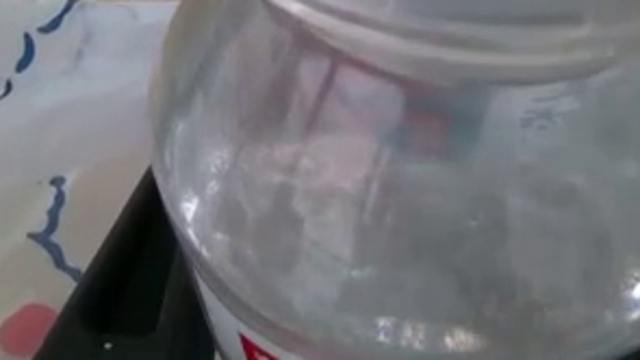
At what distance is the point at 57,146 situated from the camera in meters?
0.161

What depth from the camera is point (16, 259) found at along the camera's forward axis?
0.661ft

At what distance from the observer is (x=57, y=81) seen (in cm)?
15.2

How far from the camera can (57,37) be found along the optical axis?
15.0 centimetres

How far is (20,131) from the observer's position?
15.5 centimetres

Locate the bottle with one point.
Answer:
[458,174]

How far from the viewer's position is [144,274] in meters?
0.090
